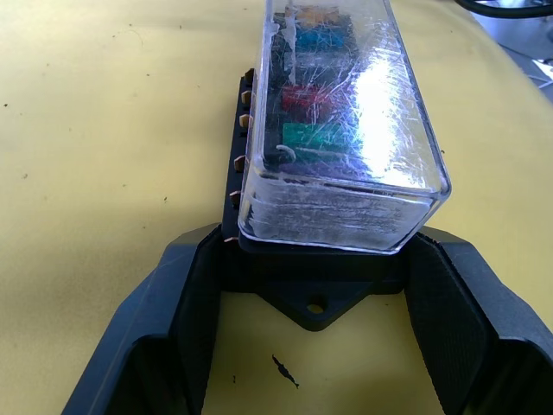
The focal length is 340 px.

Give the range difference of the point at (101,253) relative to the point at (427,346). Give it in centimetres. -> 2.1 cm.
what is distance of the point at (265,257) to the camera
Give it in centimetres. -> 7.8 cm.
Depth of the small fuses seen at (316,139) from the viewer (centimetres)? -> 7.2 cm.
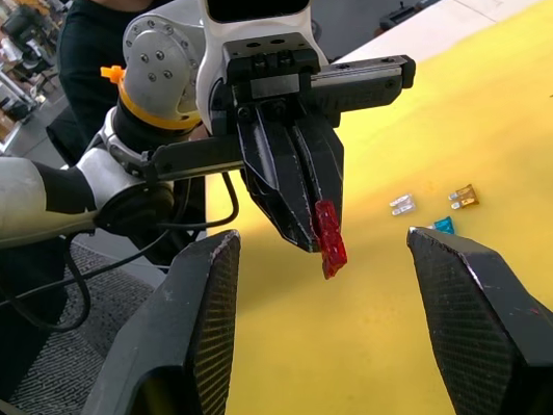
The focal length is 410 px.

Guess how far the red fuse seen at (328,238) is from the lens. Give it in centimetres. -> 11.8 cm.
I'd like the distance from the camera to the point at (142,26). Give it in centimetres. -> 24.6 cm.
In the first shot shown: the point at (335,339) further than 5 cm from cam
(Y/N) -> Y.
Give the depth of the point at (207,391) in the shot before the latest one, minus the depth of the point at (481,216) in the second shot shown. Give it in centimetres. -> -21.8 cm.
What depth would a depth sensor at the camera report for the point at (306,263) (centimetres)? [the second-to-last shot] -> 8.0 cm.
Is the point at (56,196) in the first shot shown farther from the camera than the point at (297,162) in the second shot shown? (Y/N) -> N.
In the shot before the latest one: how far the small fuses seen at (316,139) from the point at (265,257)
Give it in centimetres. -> 2.9 cm.
